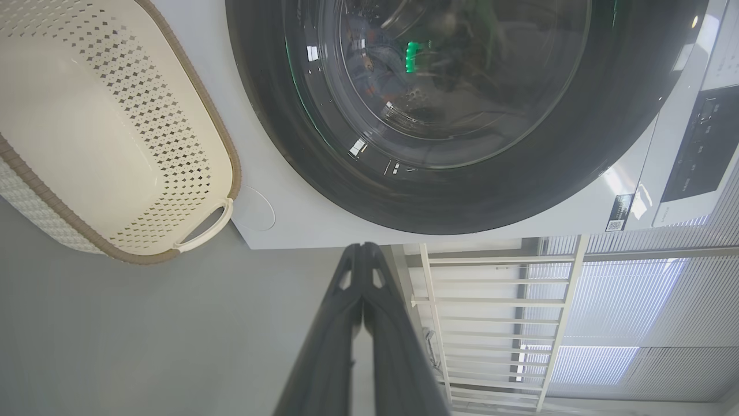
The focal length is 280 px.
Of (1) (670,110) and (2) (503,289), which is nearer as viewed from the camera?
(1) (670,110)

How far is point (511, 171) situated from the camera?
1.159ft

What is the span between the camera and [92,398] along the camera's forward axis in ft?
1.06

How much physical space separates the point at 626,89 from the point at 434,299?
1506 millimetres

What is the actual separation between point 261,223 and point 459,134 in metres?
0.39

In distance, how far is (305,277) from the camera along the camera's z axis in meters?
0.84

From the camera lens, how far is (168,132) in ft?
1.37

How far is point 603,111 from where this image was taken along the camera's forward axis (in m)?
0.29

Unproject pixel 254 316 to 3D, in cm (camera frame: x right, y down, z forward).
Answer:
(-25.4, 25.6, 62.3)

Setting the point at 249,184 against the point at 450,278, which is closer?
the point at 249,184

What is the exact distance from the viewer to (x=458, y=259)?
4.818 feet

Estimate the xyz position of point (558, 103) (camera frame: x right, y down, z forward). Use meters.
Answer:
(0.218, -0.113, 0.320)

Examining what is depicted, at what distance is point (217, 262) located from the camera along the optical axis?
1.796 feet

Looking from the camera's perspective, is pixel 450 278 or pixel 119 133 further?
pixel 450 278

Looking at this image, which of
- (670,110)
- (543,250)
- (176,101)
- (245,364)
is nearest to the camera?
(670,110)

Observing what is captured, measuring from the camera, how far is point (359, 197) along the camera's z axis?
16.04 inches

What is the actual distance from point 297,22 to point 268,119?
0.398ft

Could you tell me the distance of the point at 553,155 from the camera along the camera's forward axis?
12.84 inches

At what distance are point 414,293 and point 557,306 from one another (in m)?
0.73

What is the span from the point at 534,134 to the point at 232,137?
42.7 cm

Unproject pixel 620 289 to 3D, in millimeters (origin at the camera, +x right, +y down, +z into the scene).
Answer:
(1232, 430, 1336)

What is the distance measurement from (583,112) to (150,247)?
51.7 centimetres

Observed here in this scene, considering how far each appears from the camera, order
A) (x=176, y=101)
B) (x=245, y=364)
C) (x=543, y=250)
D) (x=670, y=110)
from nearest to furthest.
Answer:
(x=670, y=110) → (x=176, y=101) → (x=245, y=364) → (x=543, y=250)
